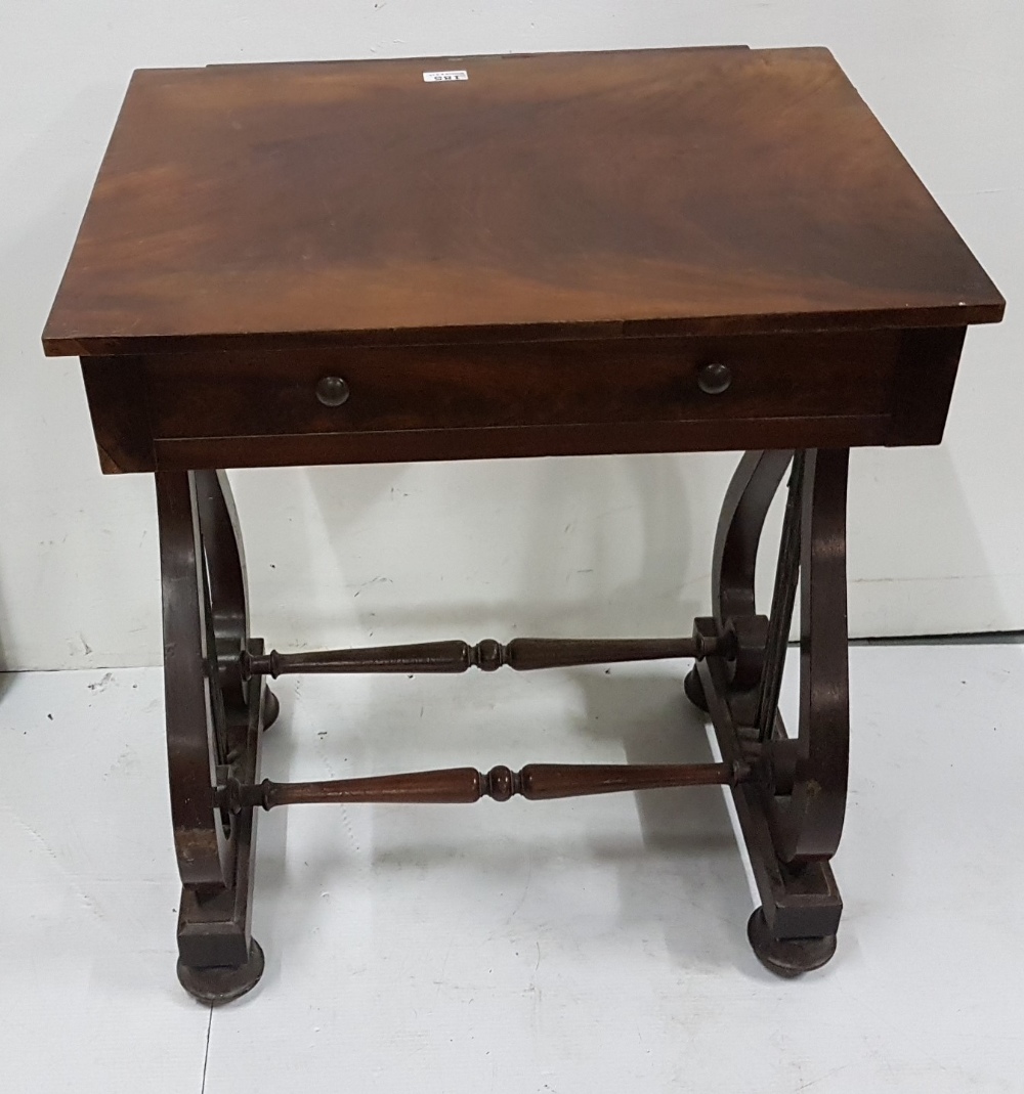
Input: Who's farther from the camera here, the drawer front @ 523,385 or the bun foot @ 222,978?
Output: bun foot
Input: Who's farther from the camera here, the point at 737,129 or the point at 1008,833?
Output: point at 1008,833
Input: I need to know if the point at 951,178 is closer than 1m to the camera. Write 1 for yes and 0 for no.
Output: 0
